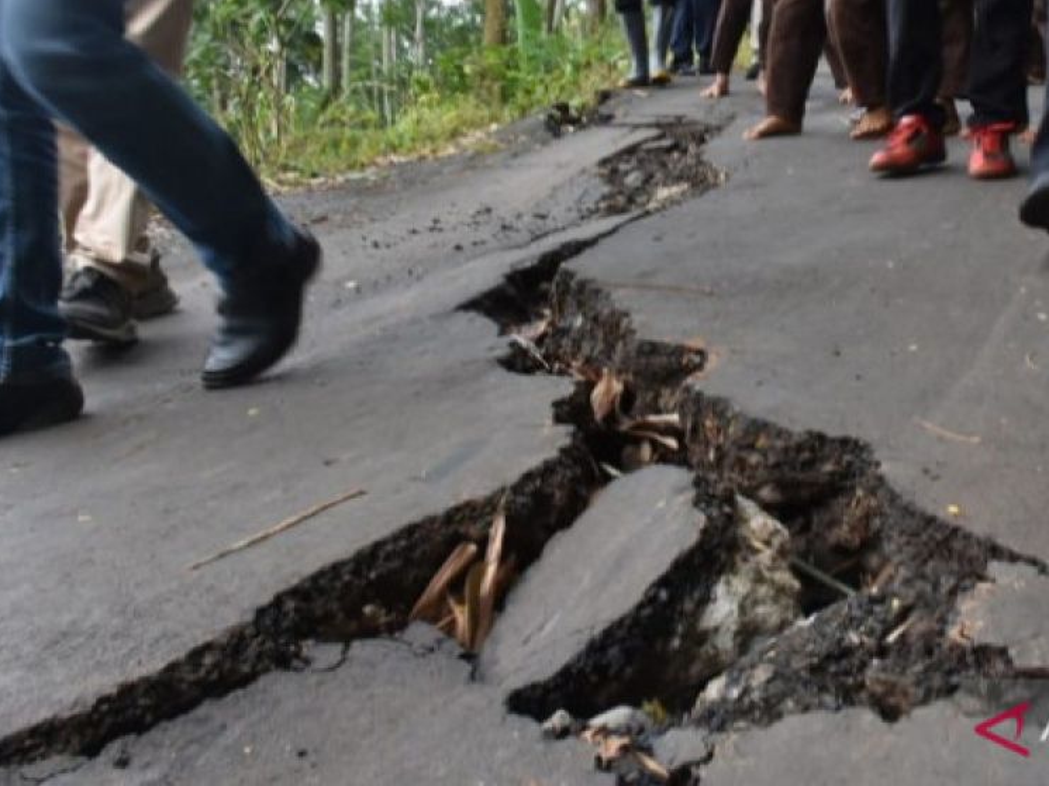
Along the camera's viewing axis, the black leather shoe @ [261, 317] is 2.46 meters out.
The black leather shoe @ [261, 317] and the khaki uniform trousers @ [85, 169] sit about 0.65 meters from each other.
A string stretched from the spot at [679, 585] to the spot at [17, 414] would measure 1.10 meters.
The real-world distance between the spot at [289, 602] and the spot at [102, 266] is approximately 1.18 meters.
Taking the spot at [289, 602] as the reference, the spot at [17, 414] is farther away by 0.54 meters.
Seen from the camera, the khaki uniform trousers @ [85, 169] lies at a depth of 2.90 meters.
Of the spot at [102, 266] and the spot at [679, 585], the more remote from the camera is the spot at [102, 266].
